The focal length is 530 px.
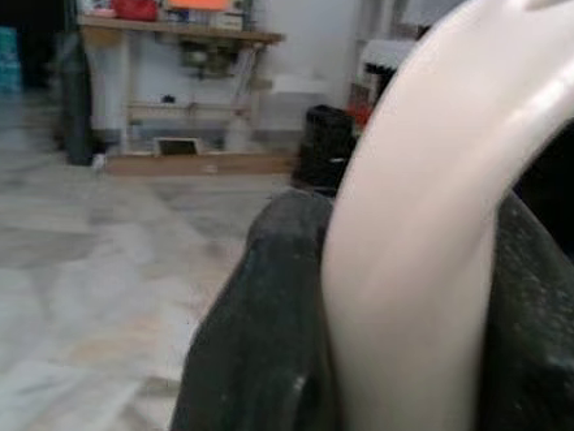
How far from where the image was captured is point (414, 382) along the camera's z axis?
6.1 centimetres

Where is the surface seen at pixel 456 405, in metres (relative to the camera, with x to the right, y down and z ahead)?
(0.020, 0.023, 0.062)

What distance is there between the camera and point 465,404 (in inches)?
2.45

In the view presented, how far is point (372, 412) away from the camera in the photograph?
0.064 meters

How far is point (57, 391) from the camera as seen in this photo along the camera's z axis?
111.8 centimetres

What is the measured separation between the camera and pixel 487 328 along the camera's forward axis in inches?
2.35

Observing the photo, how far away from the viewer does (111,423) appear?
104.8cm

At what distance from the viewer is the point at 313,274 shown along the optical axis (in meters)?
0.065

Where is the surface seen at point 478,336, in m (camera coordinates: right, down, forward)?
(0.022, 0.014, 0.060)

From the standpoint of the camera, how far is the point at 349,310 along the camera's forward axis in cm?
6.2
